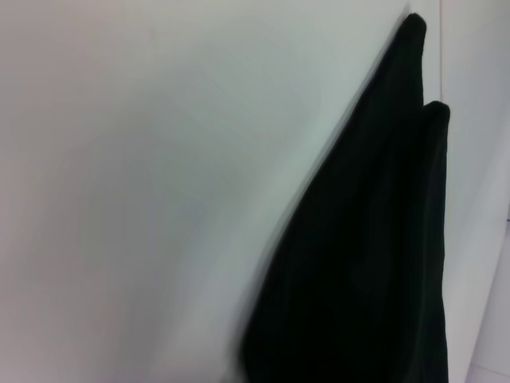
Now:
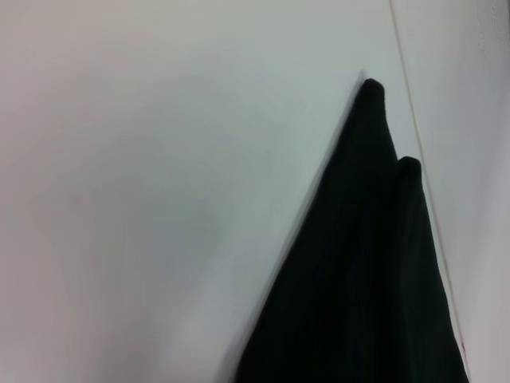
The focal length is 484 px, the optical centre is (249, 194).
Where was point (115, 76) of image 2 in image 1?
out of view
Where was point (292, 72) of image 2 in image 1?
out of view
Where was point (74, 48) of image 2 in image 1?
out of view
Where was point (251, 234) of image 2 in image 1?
[290, 140]
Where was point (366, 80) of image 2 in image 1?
[410, 14]
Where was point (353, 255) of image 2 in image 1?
[375, 187]
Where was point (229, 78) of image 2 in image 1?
out of view
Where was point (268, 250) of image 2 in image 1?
[301, 163]
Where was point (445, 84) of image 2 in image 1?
[470, 47]
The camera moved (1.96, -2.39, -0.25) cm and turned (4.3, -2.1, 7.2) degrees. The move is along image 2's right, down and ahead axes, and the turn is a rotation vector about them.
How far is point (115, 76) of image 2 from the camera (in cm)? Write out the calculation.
Match in image 1: out of view, so can't triangulate
Depth ~ 13.0 cm
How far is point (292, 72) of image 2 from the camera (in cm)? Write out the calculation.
Match in image 1: out of view, so can't triangulate
Depth ~ 20.9 cm
